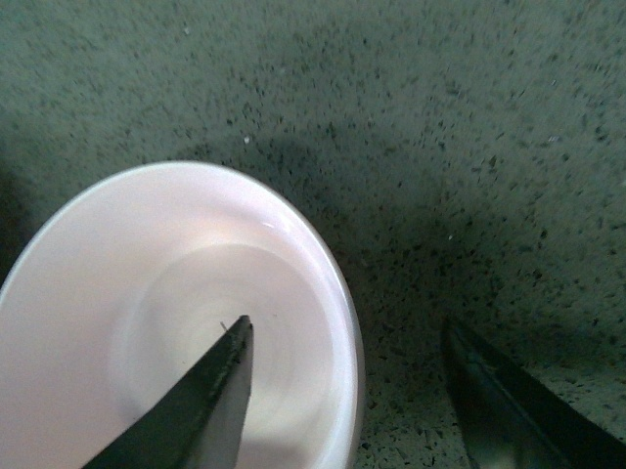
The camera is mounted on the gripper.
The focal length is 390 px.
Prompt: Is the bowl at pixel (148, 323) sitting left or right of the fingertips? Answer in JSON.
Response: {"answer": "left"}

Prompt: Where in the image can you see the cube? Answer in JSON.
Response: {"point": null}

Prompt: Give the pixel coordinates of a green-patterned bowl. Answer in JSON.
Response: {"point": null}

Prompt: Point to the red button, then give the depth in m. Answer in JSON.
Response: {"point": null, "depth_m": null}

